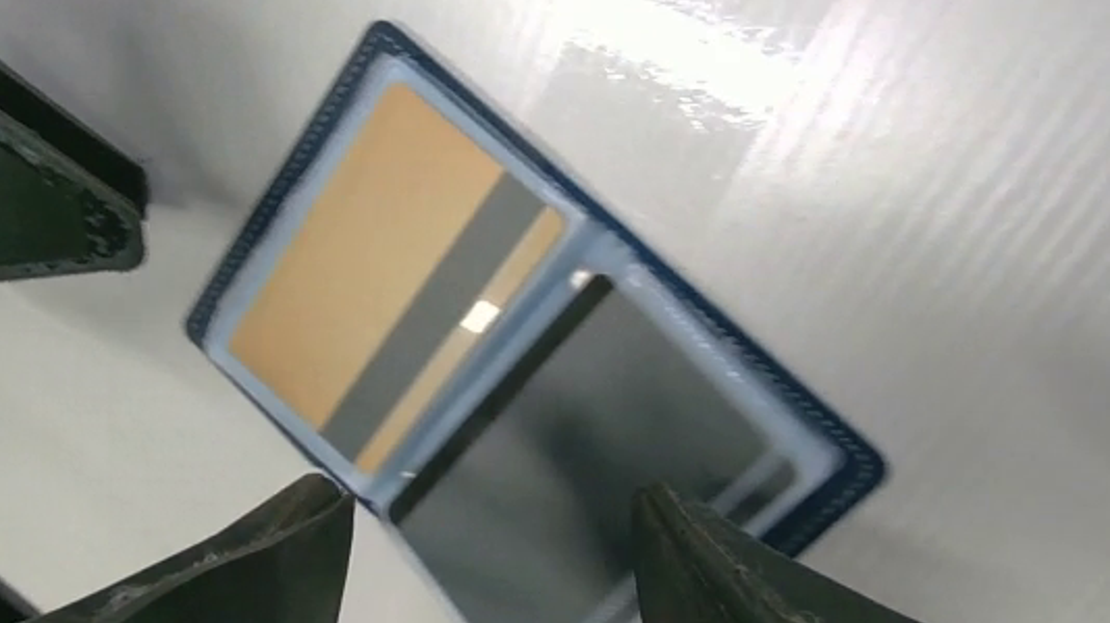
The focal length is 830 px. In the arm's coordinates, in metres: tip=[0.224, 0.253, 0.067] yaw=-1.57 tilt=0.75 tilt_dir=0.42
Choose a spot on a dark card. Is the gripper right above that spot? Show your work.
Dark card: at (580, 468)
Going straight down, the gripper lands at: (580, 435)
Error right in the image ≈ 0.000 m
Error up in the image ≈ -0.008 m
Image right, in the arm's axes = (cos(yaw), sin(yaw)) = (cos(-1.57), sin(-1.57)) = (0.001, -1.000)
Image up, in the arm's axes = (-sin(yaw), cos(yaw)) = (1.000, 0.001)
Move = error right · image right + error up · image up = 0.000 · (0.001, -1.000) + (-0.008) · (1.000, 0.001) = (-0.008, 0.000) m
Goal = tip + move = (0.224, 0.253) + (-0.008, 0.000) = (0.216, 0.253) m
Distance to move = √((-0.008)² + 0.000²) = 0.008 m
Lined up (within 0.02 m)? 0.008 < 0.02, so yes
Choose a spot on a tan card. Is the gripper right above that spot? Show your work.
Tan card: at (387, 291)
Going straight down, the gripper lands at: (580, 435)
Error right in the image ≈ -0.053 m
Error up in the image ≈ 0.034 m
Image right, in the arm's axes = (cos(yaw), sin(yaw)) = (cos(-1.57), sin(-1.57)) = (0.001, -1.000)
Image up, in the arm's axes = (-sin(yaw), cos(yaw)) = (1.000, 0.001)
Move = error right · image right + error up · image up = -0.053 · (0.001, -1.000) + 0.034 · (1.000, 0.001) = (0.034, 0.053) m
Goal = tip + move = (0.224, 0.253) + (0.034, 0.053) = (0.258, 0.306) m
Distance to move = √(0.034² + 0.053²) = 0.063 m
Lined up (within 0.02 m)? 0.063 ≥ 0.02, so no
